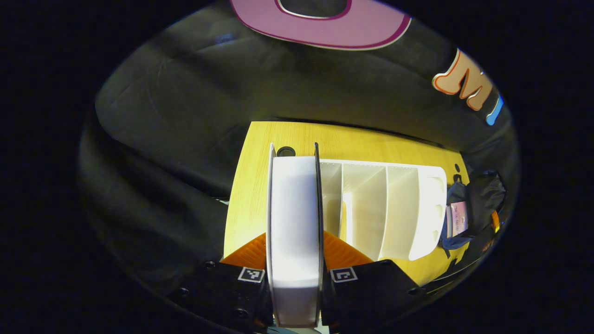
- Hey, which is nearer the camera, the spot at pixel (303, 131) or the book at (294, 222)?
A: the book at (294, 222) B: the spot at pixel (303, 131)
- A
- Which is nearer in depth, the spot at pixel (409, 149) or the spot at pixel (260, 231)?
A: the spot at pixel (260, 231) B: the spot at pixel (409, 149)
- A
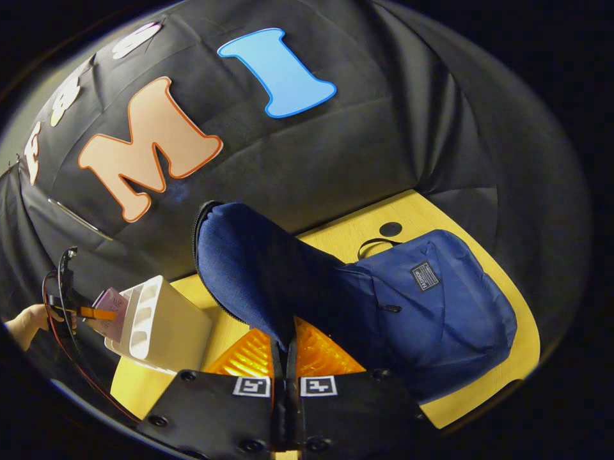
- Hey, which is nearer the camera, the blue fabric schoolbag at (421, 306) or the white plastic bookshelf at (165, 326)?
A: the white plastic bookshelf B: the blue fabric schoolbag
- B
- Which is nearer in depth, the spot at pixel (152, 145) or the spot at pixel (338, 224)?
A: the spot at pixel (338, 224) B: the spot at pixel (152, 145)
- B
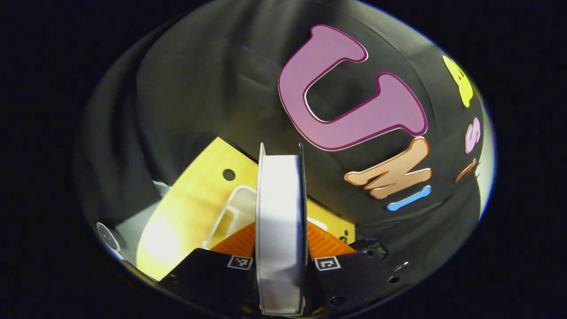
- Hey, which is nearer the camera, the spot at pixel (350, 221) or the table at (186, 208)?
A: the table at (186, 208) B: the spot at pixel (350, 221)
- A
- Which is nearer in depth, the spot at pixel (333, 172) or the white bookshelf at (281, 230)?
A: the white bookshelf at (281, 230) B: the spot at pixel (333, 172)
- A
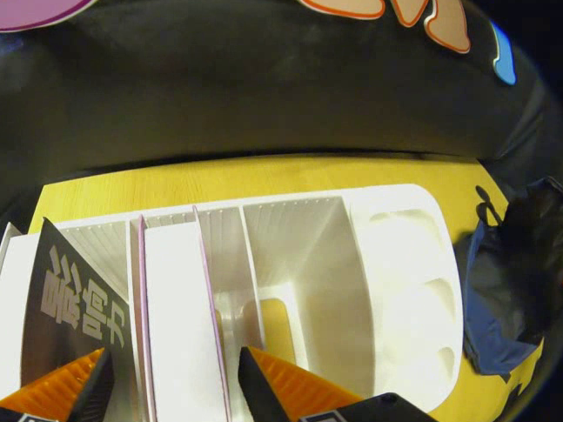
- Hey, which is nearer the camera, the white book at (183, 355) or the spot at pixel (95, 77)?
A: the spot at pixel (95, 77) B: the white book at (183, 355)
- B
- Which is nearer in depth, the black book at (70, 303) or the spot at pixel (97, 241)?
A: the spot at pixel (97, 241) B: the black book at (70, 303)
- B
